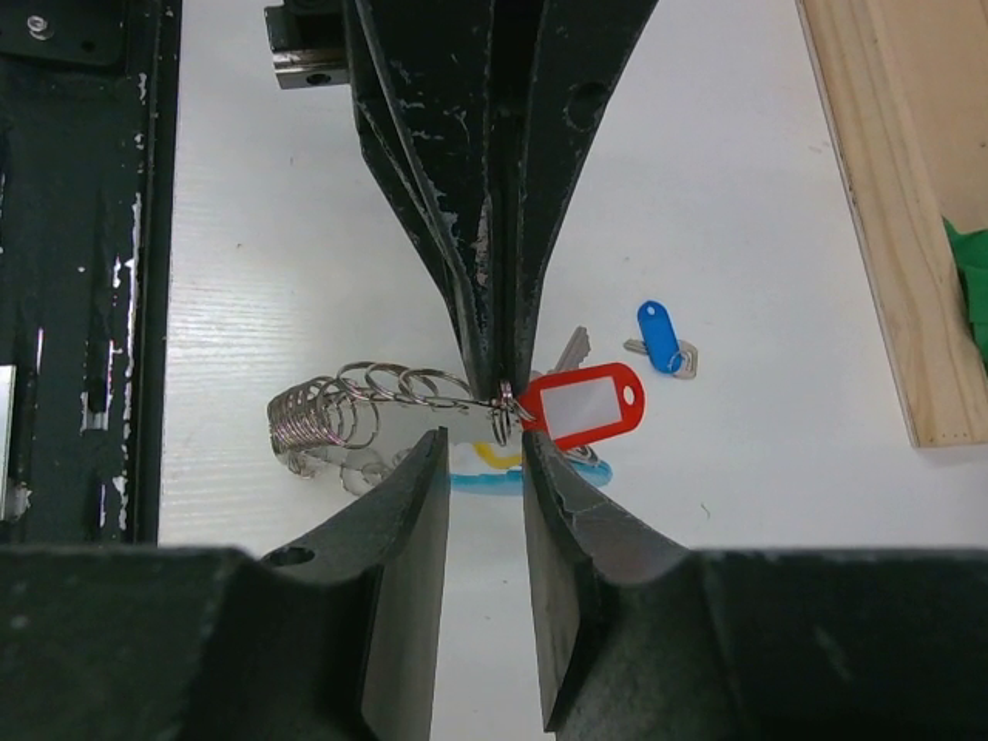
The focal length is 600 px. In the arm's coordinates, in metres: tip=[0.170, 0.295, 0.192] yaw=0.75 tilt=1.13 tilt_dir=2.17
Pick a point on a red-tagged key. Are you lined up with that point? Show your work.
Red-tagged key: at (588, 405)
Going straight down, the gripper lands at: (382, 474)
Offset right in the picture ≈ 0.035 m
Offset up in the picture ≈ 0.013 m
Picture right, in the arm's axes = (cos(yaw), sin(yaw)) = (cos(0.75), sin(0.75)) = (0.732, 0.682)
Picture up, in the arm's axes = (-sin(yaw), cos(yaw)) = (-0.682, 0.732)
Move = offset right × picture right + offset up × picture up = 0.035 × (0.732, 0.682) + 0.013 × (-0.682, 0.732) = (0.017, 0.033) m
New position = tip + move = (0.170, 0.295) + (0.017, 0.033) = (0.187, 0.328) m
Length of the move = √(0.017² + 0.033²) = 0.037 m
Lined up (within 0.02 m)? 0.037 ≥ 0.02, so no
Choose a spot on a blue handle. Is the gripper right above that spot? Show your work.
Blue handle: at (653, 317)
Going straight down, the gripper lands at: (382, 474)
Offset right in the picture ≈ 0.166 m
Offset up in the picture ≈ 0.102 m
Picture right, in the arm's axes = (cos(yaw), sin(yaw)) = (cos(0.75), sin(0.75)) = (0.732, 0.682)
Picture up, in the arm's axes = (-sin(yaw), cos(yaw)) = (-0.682, 0.732)
Move = offset right × picture right + offset up × picture up = 0.166 × (0.732, 0.682) + 0.102 × (-0.682, 0.732) = (0.052, 0.188) m
New position = tip + move = (0.170, 0.295) + (0.052, 0.188) = (0.222, 0.483) m
Length of the move = √(0.052² + 0.188²) = 0.195 m
Lined up (within 0.02 m)? 0.195 ≥ 0.02, so no
